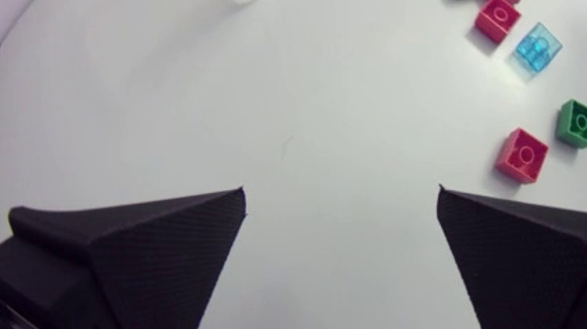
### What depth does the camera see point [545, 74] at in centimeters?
The depth is 20.7 cm.

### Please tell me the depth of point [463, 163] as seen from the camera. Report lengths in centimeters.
Looks like 21.7 cm.

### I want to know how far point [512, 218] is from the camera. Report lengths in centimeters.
About 5.9 cm from the camera.

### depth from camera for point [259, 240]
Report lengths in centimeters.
It's roughly 24.5 cm from the lens.

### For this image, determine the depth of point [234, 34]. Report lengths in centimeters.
It's about 27.7 cm away.

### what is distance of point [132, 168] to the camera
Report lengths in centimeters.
That's 28.1 cm.

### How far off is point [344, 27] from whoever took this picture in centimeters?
Maybe 25.4 cm.

